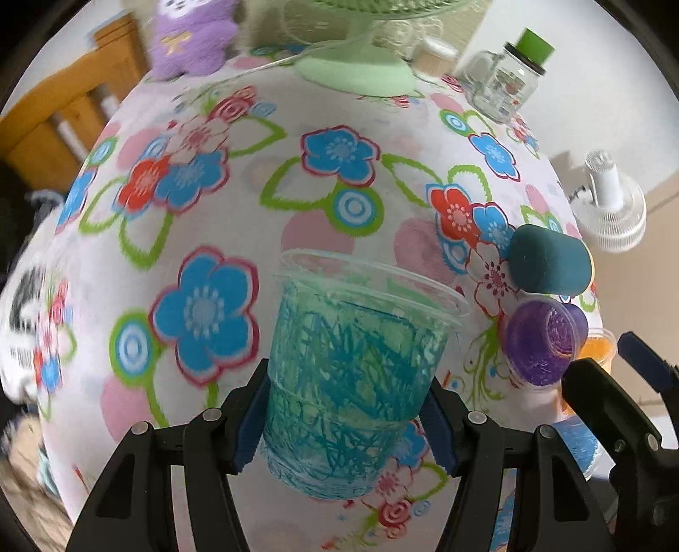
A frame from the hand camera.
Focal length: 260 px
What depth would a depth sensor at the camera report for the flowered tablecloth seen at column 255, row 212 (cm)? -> roughly 19 cm
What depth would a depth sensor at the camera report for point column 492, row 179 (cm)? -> roughly 25 cm
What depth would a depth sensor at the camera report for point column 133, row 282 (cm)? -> roughly 15 cm
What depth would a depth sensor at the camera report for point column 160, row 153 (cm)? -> roughly 19 cm
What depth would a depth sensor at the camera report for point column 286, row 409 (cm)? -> roughly 8 cm
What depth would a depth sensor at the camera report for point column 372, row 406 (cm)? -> roughly 7 cm
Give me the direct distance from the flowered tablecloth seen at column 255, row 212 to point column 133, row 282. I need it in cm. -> roughly 11 cm
